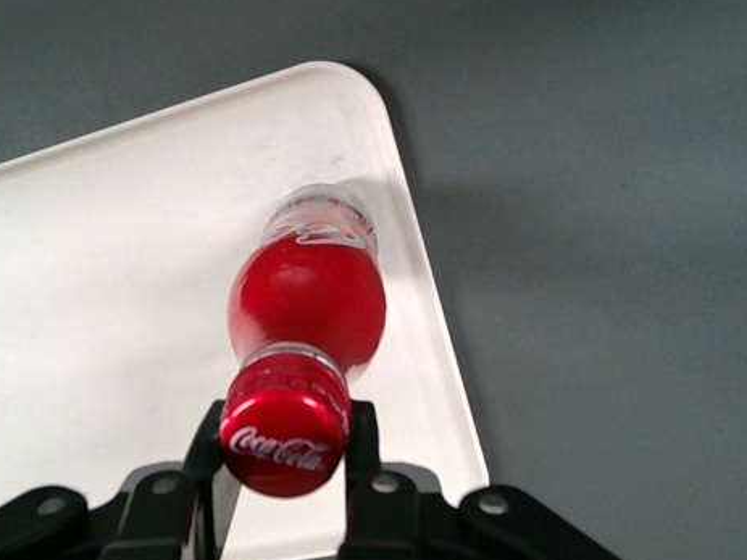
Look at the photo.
what is distance of the coke bottle to the camera
(Unit: meters)
0.178
what is distance of the cap located at (284, 431) to the camera
(Unit: meters)
0.126
what is distance of the tray to the camera
(Unit: meters)
0.363
Edge to edge, how wide is the cap located at (284, 431)? (Unit: meters)
0.026
What's the spatial distance between the cap located at (284, 431) and the coke bottle located at (305, 299)? (Unit: meters)
0.056
